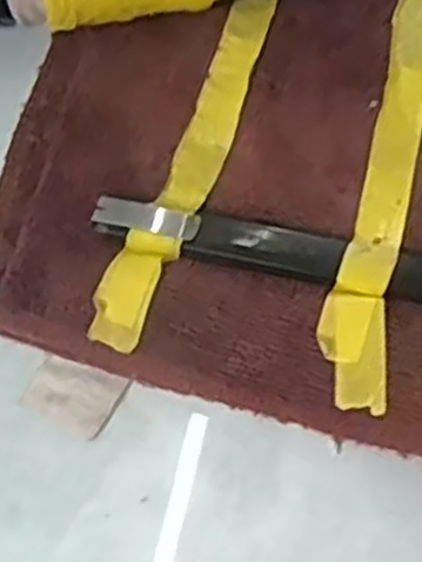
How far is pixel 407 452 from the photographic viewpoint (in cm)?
26.1

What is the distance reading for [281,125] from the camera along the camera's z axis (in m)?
0.309

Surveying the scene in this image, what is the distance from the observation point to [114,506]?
10.56 inches

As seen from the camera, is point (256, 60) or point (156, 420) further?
point (256, 60)

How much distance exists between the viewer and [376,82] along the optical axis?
31.0cm

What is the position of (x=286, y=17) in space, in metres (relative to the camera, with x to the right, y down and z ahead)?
(0.028, -0.094, 0.325)

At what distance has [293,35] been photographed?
0.322 m

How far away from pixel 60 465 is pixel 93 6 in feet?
0.502

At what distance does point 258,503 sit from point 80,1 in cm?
17.5

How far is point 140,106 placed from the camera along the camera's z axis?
314 millimetres

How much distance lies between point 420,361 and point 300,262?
0.050 metres

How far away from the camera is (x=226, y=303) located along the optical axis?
10.93 inches

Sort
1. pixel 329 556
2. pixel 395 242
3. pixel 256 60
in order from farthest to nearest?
pixel 256 60 → pixel 395 242 → pixel 329 556

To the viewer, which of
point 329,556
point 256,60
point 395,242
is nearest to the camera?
point 329,556

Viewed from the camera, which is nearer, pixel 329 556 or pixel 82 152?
pixel 329 556

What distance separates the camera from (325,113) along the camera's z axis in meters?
0.309

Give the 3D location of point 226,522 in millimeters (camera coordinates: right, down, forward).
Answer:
(5, 76, 264)

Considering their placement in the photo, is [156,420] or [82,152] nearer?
[156,420]

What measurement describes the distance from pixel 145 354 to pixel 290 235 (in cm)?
6.2

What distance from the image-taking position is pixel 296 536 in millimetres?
262

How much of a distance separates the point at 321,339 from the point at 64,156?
11.1 centimetres

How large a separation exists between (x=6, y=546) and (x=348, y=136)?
0.586 feet

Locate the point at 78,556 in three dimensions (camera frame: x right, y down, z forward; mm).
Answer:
(-42, 87, 262)
